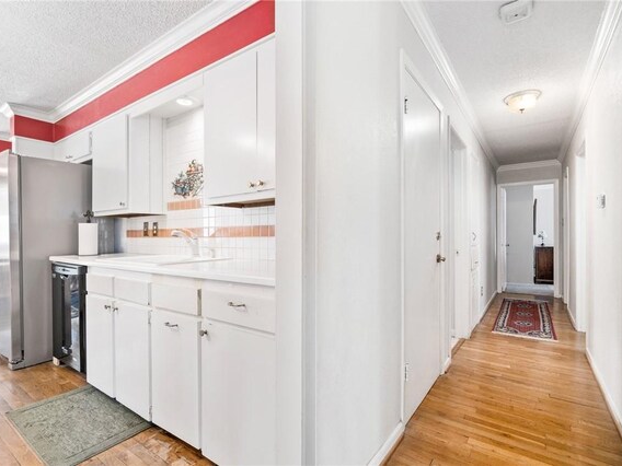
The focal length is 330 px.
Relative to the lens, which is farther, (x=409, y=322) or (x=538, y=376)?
(x=538, y=376)

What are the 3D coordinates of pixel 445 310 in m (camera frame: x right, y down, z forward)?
(1.08, 0.62, 2.60)

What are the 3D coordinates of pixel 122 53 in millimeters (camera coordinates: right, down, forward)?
(-1541, -1470, 2697)

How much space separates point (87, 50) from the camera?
8.70 feet

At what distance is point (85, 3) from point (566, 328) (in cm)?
534

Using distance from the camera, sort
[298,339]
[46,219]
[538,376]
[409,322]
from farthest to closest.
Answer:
[46,219]
[538,376]
[409,322]
[298,339]

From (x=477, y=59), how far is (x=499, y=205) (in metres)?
4.47

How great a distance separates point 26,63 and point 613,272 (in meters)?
4.64

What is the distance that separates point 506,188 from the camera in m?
7.30

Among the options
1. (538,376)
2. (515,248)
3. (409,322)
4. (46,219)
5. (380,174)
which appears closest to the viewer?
(380,174)

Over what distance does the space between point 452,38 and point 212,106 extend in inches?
65.6

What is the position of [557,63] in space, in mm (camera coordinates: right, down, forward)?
(1918, -1312, 2504)

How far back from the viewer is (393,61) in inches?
65.0

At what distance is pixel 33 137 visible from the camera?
12.5ft

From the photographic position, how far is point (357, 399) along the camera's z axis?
1334 mm

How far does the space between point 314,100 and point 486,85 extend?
2481 mm

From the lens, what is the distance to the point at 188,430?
161cm

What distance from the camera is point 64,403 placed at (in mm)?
2193

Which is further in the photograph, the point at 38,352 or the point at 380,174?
the point at 38,352

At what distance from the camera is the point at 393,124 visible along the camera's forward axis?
5.43 ft

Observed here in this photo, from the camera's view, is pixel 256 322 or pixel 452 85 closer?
pixel 256 322

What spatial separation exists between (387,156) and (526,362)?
7.92ft

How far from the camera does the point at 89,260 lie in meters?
2.39
